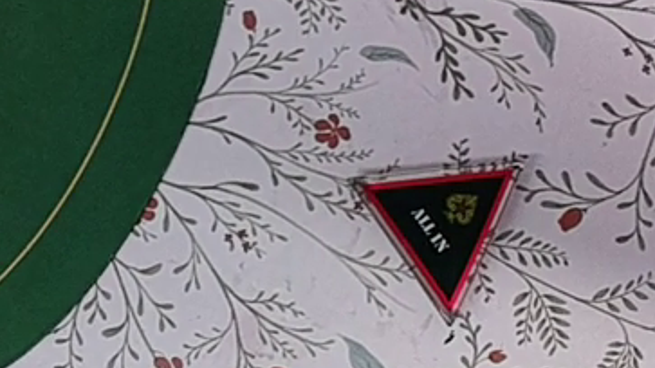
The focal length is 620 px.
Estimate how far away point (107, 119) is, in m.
0.270
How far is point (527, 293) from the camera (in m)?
0.223
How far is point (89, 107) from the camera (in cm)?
27.3
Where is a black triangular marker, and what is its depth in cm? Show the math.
Location: (442, 220)
Opposite edges: (438, 177), (450, 317)
Span in the image = √((450 − 438)² + (317 − 177)²) = 141 px
Physical span ≈ 5.4 cm
Distance from the camera = focal length × physical span ÷ span in the image = 620 × 5.4 ÷ 141 = 23.7 cm
